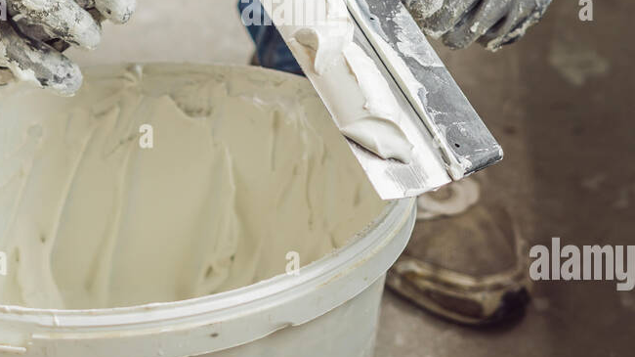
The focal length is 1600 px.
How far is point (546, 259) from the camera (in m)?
1.168
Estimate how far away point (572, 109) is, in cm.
136.5
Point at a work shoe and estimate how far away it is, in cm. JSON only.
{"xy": [462, 260], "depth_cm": 111.5}
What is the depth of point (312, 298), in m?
0.823
